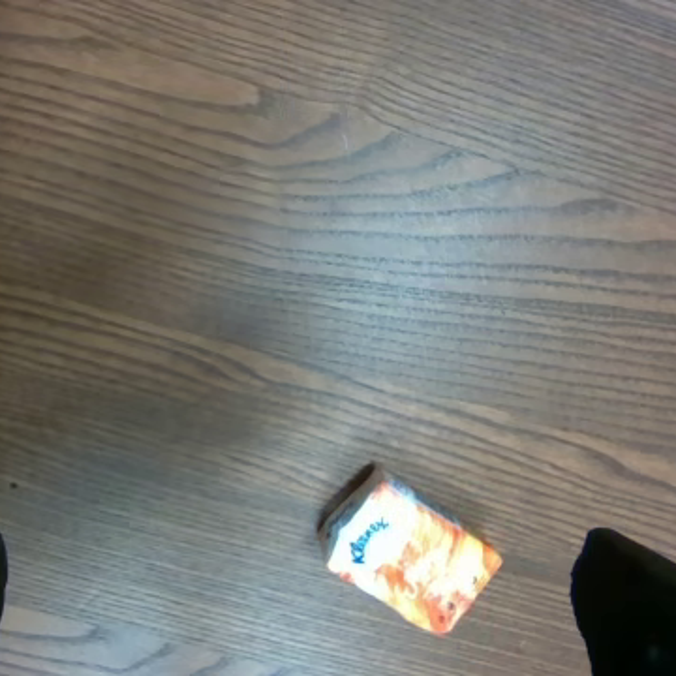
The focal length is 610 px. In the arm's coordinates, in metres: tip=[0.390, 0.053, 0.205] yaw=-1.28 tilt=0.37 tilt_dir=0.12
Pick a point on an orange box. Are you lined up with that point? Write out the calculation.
Orange box: at (399, 547)
Where the gripper would land: (253, 369)
Offset right in the picture: about 0.069 m
Offset up in the picture: about -0.082 m
Picture right, in the arm's axes = (cos(yaw), sin(yaw)) = (cos(-1.28), sin(-1.28)) = (0.287, -0.958)
Picture up, in the arm's axes = (-sin(yaw), cos(yaw)) = (0.958, 0.287)
Move = offset right * picture right + offset up * picture up = 0.069 * (0.287, -0.958) + (-0.082) * (0.958, 0.287) = (-0.059, -0.090) m
Goal = tip + move = (0.390, 0.053) + (-0.059, -0.090) = (0.331, -0.037) m
Distance to move = sqrt((-0.059)^2 + (-0.090)^2) = 0.108 m
Lined up (within 0.02 m)? 0.108 >= 0.02, so no
